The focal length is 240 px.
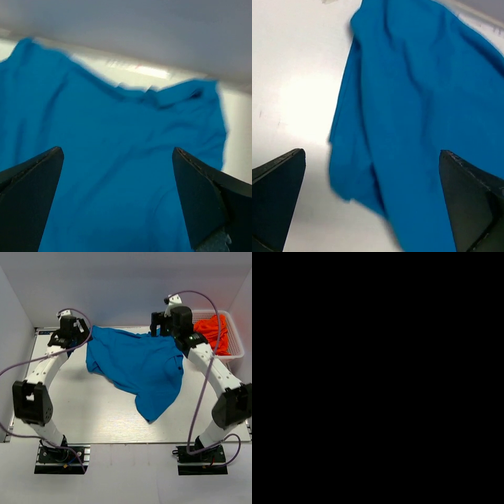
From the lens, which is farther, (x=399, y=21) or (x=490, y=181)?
(x=399, y=21)

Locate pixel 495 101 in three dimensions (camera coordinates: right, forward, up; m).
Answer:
(0.200, 0.405, 0.041)

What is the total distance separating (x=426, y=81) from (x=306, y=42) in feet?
0.60

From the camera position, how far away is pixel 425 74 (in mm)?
366

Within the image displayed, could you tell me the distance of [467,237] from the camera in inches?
3.95

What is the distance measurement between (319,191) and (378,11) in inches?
10.62

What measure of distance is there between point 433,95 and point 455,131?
6.6cm

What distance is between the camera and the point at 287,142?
1.027 ft

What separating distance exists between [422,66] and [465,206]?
293 mm

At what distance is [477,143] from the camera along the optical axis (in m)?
0.38

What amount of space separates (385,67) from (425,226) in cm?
23.9

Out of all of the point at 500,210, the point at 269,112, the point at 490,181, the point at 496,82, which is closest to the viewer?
the point at 500,210

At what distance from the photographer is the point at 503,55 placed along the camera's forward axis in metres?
0.42

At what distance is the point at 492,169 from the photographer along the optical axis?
392mm

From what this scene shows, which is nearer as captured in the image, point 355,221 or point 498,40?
point 355,221

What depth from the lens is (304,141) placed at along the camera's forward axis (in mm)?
319

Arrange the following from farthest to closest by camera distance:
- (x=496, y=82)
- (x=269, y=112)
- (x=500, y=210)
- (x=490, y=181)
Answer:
(x=496, y=82)
(x=269, y=112)
(x=490, y=181)
(x=500, y=210)

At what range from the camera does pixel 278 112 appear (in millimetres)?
312

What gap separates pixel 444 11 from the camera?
0.38 metres

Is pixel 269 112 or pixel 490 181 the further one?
pixel 269 112

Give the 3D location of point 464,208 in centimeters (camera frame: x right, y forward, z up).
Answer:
(3.8, 10.3, -3.6)

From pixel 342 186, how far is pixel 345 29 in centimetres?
22.1

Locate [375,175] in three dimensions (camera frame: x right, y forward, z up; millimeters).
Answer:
(-3, 317, -66)
